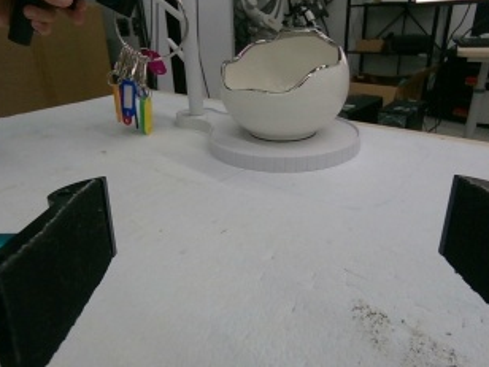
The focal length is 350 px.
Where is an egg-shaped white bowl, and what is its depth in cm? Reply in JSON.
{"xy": [265, 100], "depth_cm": 31.7}
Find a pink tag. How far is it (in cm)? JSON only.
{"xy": [156, 65], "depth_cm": 43.0}
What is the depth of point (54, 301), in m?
0.066
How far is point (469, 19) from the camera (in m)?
2.556
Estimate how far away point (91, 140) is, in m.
0.452
